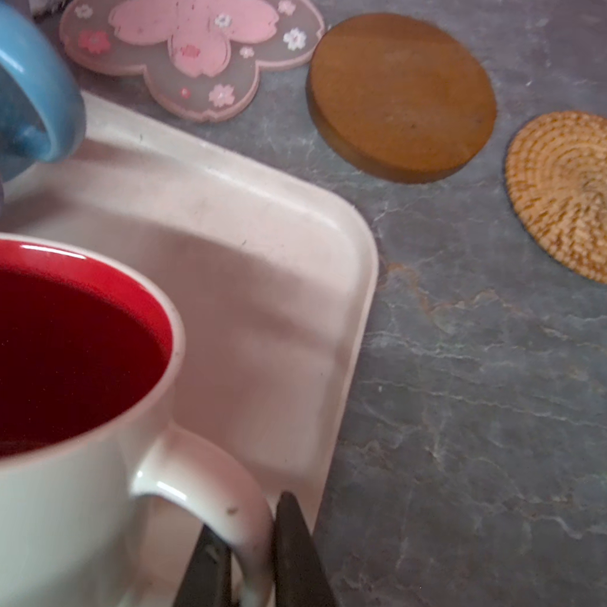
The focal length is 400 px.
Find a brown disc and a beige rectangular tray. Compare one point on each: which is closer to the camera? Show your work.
Brown disc: at (400, 96), depth ≈ 22.5 cm
Beige rectangular tray: at (238, 239), depth ≈ 19.6 cm
Compare the depths: 19.6 < 22.5
Answer: beige rectangular tray
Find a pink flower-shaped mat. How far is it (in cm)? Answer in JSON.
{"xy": [189, 24], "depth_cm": 23.8}
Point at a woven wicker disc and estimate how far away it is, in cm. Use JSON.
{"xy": [598, 197], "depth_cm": 22.3}
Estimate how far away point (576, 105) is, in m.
0.252
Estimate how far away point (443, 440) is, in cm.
17.8
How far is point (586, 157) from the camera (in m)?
0.231
